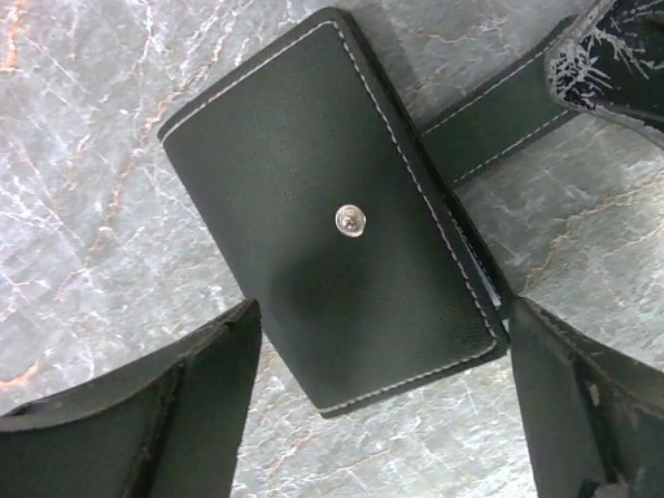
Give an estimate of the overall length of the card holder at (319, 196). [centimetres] I'd put the card holder at (319, 196) at 10 centimetres.
